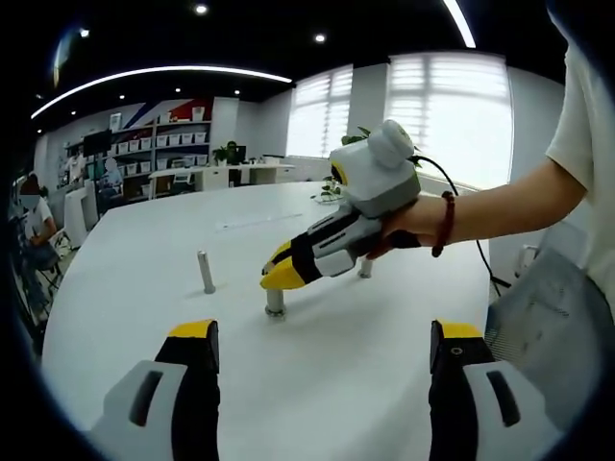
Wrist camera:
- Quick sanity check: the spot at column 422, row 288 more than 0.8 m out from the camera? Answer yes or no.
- no
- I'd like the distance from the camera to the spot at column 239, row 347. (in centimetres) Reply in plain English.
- Relative to the camera, the spot at column 239, row 347 sits at a depth of 18.1 cm.
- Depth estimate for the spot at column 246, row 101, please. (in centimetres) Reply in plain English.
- The distance between the lens and the spot at column 246, row 101 is 445.1 cm.
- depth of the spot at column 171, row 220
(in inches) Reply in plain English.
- The distance from the camera to the spot at column 171, row 220 is 19.7 in.
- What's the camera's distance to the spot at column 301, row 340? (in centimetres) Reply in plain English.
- The distance from the camera to the spot at column 301, row 340 is 20.4 cm.
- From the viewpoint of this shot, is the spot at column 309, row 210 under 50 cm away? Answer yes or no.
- no
